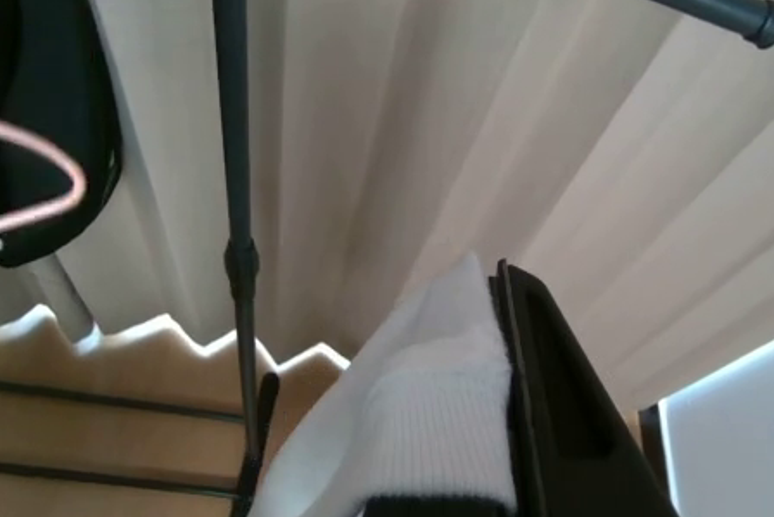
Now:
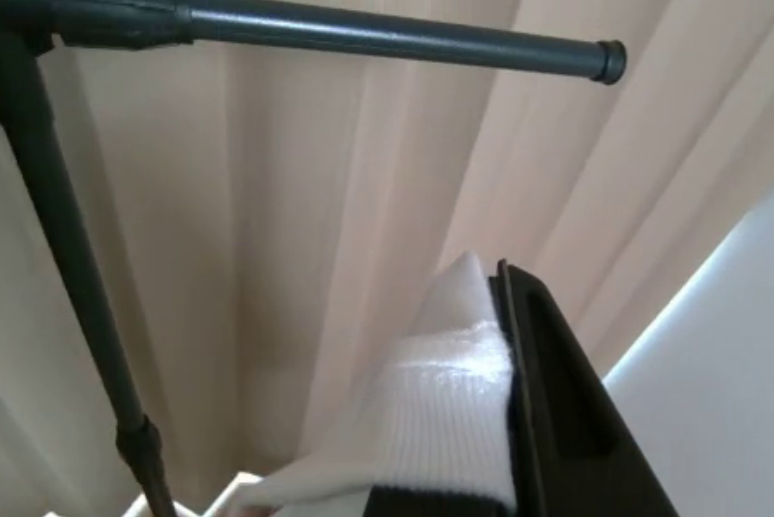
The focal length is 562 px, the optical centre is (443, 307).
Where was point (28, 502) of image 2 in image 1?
[153, 298]
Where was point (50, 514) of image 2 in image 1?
[167, 315]
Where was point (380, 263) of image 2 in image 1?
[503, 188]
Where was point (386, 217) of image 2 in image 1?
[521, 143]
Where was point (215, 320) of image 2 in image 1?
[340, 192]
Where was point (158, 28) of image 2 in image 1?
out of view
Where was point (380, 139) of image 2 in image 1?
[539, 62]
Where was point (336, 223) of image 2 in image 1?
[472, 135]
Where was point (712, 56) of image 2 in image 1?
out of view
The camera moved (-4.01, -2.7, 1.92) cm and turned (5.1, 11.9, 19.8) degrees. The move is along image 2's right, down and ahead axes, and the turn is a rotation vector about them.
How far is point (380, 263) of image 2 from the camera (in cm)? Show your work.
In image 1: (503, 188)
Lens distortion: small
Without the rotation = (503, 188) rotated by (-5.1, -11.9, -19.8) degrees = (353, 245)
Shift in x = 353 - 380 = -27 px
Pixels from centre = 353 - 443 = -90 px
Depth = (focal length * move right - pixels from centre * move ahead) / shift = (562 * (-4.01) - (-90) * 1.92) / (-27) = (-2253.62 - (-172.8)) / (-27) = -2080.82 / (-27) = 77.1 cm
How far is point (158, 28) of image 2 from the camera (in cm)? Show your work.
In image 1: out of view, so can't triangulate
Depth by eye ≈ 22.5 cm
